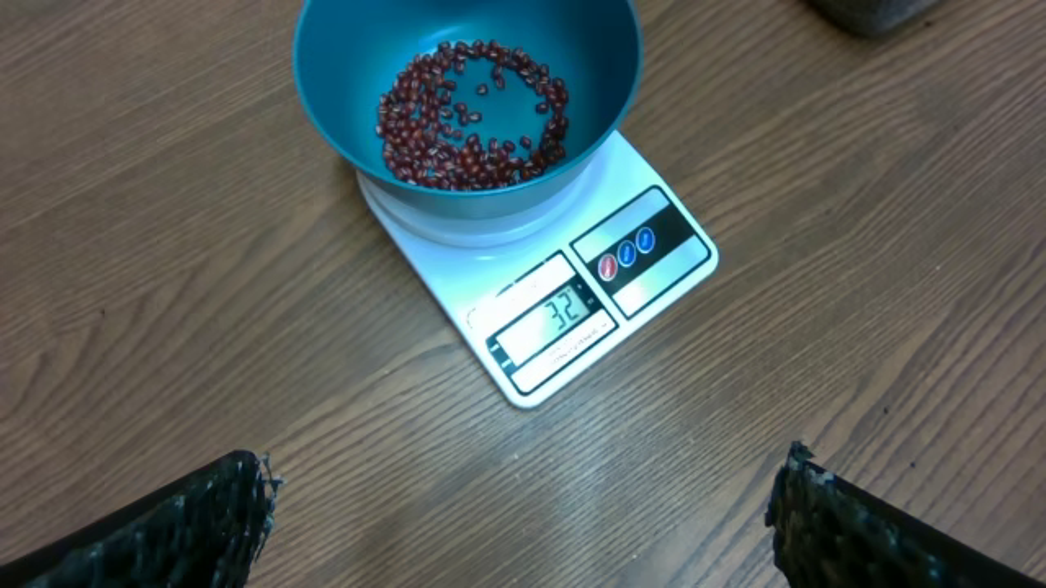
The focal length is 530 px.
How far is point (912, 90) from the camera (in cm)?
37.3
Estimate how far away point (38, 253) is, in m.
0.325
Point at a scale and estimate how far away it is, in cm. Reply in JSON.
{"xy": [549, 278], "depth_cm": 30.3}
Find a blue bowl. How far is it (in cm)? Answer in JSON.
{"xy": [362, 40], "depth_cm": 29.3}
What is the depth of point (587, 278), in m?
0.305
